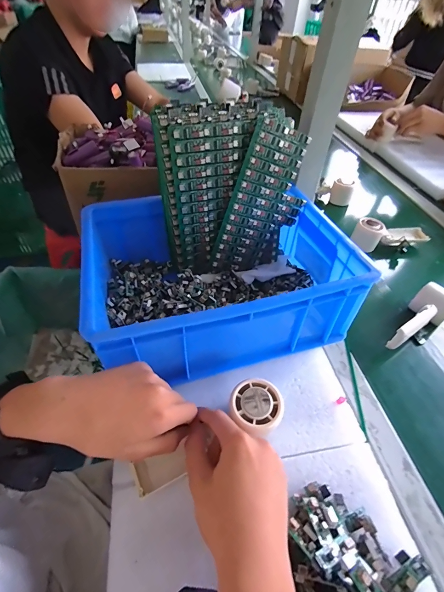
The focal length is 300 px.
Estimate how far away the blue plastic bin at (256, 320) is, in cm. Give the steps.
Endpoints: (81, 269), (379, 277)
Physical span ≈ 42.8 cm
Span in pixels = √((379 − 81)² + (277 − 269)²) = 298 px
Distance = focal length × physical span ÷ span in pixels = 300 × 42.8 ÷ 298 = 43.1 cm
